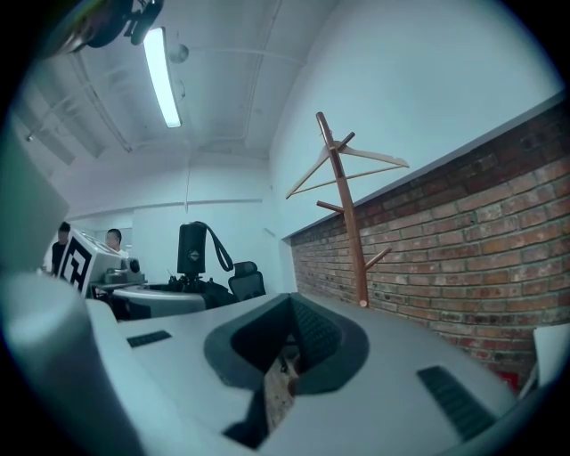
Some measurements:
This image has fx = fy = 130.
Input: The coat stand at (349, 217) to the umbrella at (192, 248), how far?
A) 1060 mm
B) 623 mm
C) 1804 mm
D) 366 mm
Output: D) 366 mm
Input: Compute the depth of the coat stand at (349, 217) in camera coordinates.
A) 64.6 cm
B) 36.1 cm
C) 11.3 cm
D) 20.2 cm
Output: B) 36.1 cm
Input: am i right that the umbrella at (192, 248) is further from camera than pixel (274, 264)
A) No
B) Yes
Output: A) No
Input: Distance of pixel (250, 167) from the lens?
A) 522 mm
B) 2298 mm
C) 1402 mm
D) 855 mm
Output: B) 2298 mm
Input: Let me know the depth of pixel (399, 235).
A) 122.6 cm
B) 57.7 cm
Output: B) 57.7 cm
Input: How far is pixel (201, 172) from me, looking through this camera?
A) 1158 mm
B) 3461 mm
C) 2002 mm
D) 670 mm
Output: C) 2002 mm
